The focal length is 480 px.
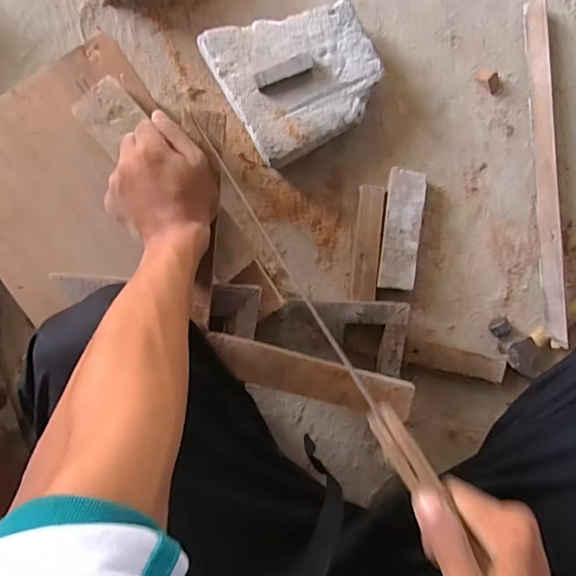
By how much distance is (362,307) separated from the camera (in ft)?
2.217

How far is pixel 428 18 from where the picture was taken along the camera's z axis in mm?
700

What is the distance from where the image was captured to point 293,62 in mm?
602

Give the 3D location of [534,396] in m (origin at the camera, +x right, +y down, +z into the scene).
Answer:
(0.279, 0.123, 0.538)

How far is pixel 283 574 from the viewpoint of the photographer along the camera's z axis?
408 millimetres

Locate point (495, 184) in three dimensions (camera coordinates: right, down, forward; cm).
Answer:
(31.3, -15.7, 71.7)

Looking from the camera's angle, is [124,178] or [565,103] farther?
[565,103]

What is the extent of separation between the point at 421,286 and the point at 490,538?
1.550 feet

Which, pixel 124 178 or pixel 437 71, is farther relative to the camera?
pixel 437 71

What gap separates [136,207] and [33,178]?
0.489ft

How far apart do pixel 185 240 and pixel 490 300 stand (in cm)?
53.9

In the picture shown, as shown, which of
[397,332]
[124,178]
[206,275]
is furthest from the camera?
[397,332]

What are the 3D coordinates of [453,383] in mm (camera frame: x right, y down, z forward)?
(252, 145, 724)

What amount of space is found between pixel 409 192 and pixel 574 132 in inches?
11.02

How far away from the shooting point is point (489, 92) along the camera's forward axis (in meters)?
0.705

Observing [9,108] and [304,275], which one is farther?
[304,275]

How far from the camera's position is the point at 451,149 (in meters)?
0.712

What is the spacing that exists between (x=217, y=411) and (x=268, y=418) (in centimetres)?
37.4

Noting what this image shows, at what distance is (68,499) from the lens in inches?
6.90

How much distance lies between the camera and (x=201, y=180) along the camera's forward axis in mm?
406

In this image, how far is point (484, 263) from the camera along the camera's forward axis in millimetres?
724

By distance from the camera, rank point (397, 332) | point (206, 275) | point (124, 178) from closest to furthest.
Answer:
point (124, 178)
point (206, 275)
point (397, 332)

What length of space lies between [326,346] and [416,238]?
0.204m
